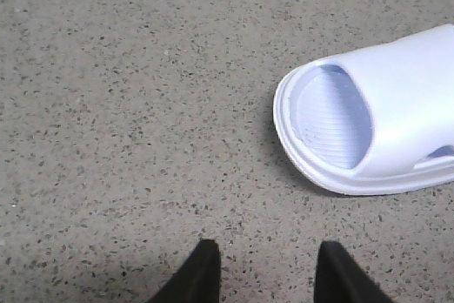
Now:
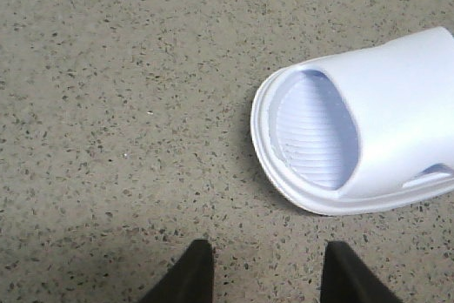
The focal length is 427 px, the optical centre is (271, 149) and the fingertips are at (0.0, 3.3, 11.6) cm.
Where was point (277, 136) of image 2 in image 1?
[297, 121]
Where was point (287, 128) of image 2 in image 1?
[306, 116]
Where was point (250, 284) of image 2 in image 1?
[272, 254]
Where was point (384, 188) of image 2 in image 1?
[397, 168]
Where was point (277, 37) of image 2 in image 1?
[297, 40]
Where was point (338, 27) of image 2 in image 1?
[355, 30]
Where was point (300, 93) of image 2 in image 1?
[319, 86]
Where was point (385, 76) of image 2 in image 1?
[397, 67]
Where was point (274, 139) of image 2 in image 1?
[294, 123]
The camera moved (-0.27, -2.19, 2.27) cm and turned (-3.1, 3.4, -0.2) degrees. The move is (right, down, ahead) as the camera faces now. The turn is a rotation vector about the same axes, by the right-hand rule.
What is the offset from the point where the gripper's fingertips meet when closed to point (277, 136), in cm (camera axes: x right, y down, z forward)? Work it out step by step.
Same point in image 1: (297, 121)
Lens distortion: small
Without the rotation = (297, 121) rotated by (3.1, -3.4, 0.2) degrees = (272, 98)
Parallax in y = 98 - 136 = -38 px
Pixels from centre = 98 - 149 = -51 px
Depth = (focal length · move down - pixels from centre · move ahead) / parallax = (427 · (-2.19) - (-51) · 2.27) / (-38) = (-935.13 - (-115.77)) / (-38) = -819.36 / (-38) = 21.6 cm
Right of the camera = (x - centre x) · depth / focal length = (277 - 271) · 21.6 / 427 = 0.3 cm
Down from the camera = (y - centre y) · depth / focal length = (136 - 149) · 21.6 / 427 = -0.7 cm
Offset = (right, down, depth) - fingertips = (0.3, -0.7, 21.6) - (0.0, 3.3, 11.6) = (0.3, -4.0, 10.0) cm
Would the fingertips close on that exact spot? no
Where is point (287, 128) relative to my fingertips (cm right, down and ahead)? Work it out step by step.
Same point in image 1: (306, 116)
Lens distortion: small
Without the rotation = (306, 116) rotated by (3.1, -3.4, 0.2) degrees = (281, 93)
Parallax in y = 93 - 128 = -35 px
Pixels from centre = 93 - 149 = -56 px
Depth = (focal length · move down - pixels from centre · move ahead) / parallax = (427 · (-2.19) - (-56) · 2.27) / (-35) = (-935.13 - (-127.12)) / (-35) = -808.01 / (-35) = 23.1 cm
Right of the camera = (x - centre x) · depth / focal length = (287 - 271) · 23.1 / 427 = 0.9 cm
Down from the camera = (y - centre y) · depth / focal length = (128 - 149) · 23.1 / 427 = -1.1 cm
Offset = (right, down, depth) - fingertips = (0.9, -1.1, 23.1) - (0.0, 3.3, 11.6) = (0.9, -4.4, 11.5) cm
Would the fingertips close on that exact spot? no
